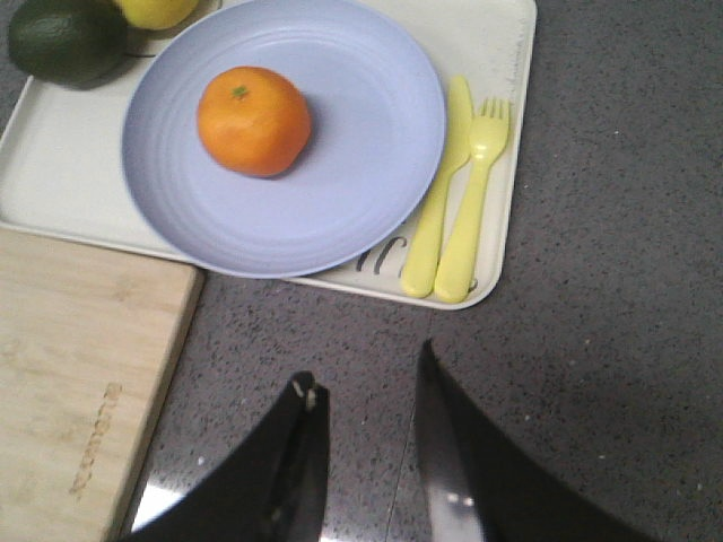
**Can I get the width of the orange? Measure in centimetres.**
7.1 cm

